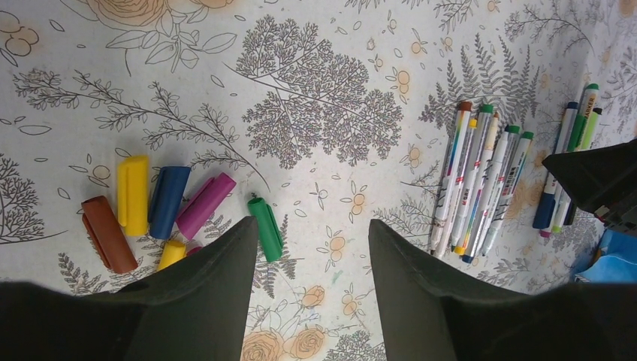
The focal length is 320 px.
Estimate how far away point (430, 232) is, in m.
0.288
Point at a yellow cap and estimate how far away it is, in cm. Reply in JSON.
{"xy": [134, 167], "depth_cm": 15.9}
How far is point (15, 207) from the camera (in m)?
0.150
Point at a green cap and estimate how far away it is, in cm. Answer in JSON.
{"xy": [270, 237], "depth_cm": 20.4}
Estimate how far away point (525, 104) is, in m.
0.312
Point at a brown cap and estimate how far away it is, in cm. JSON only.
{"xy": [100, 223], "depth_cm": 16.0}
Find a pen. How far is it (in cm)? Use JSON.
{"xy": [518, 161], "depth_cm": 31.3}
